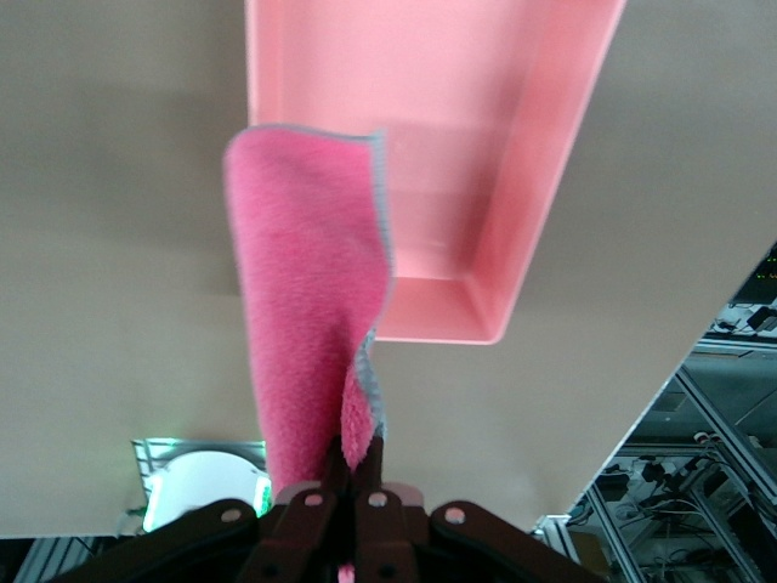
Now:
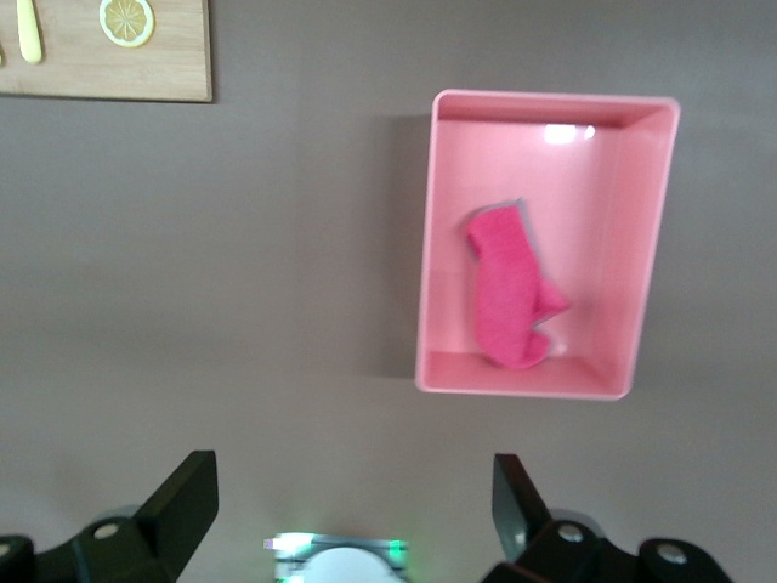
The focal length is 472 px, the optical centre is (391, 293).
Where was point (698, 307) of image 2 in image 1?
[598, 236]
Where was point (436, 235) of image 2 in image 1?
hidden
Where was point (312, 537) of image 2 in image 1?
[173, 441]
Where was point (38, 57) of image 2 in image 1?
out of view
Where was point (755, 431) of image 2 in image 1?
[623, 352]
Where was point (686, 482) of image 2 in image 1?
[550, 392]
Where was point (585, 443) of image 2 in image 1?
[458, 361]
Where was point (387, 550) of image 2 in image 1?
[255, 449]
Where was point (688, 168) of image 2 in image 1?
[626, 66]
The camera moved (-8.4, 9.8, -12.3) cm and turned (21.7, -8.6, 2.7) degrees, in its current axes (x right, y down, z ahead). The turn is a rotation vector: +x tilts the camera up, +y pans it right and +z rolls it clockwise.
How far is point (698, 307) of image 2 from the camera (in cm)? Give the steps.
Same point in image 1: (598, 236)
Lens distortion: small
Corrected for the turn = (598, 236) rotated by (-21.7, 8.6, -2.7) degrees = (697, 408)
Parallax in y = 408 − 307 = 101 px
Pixels from centre = 408 − 293 = 115 px
Depth = (focal length × move down − pixels from centre × move ahead) / parallax = (472 × 9.8 − 115 × (-12.3)) / 101 = (4625.6 − (-1414.5)) / 101 = 6040.1 / 101 = 59.8 cm
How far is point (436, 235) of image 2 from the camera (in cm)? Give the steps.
Same point in image 1: hidden, so can't triangulate
Depth ≈ 59.2 cm
